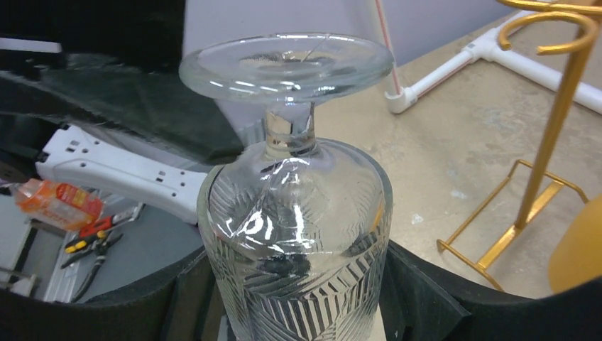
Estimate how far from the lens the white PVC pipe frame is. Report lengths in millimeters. 540
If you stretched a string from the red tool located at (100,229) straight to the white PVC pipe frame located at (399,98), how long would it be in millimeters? 724
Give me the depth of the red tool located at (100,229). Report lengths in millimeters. 720
